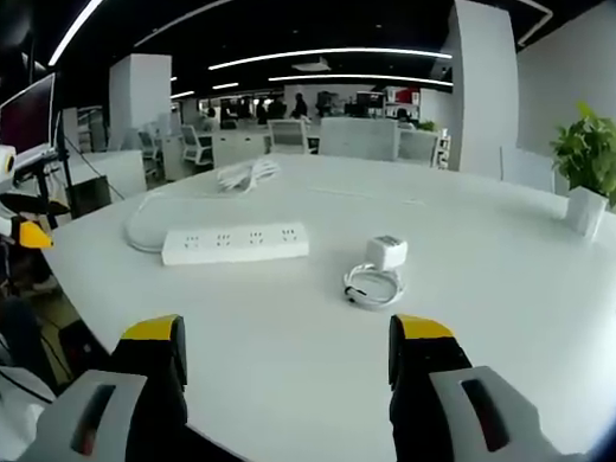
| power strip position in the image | [236, 243] |
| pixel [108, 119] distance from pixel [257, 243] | 5544 millimetres |
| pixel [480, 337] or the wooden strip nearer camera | no wooden strip visible |
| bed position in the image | can't see any bed |
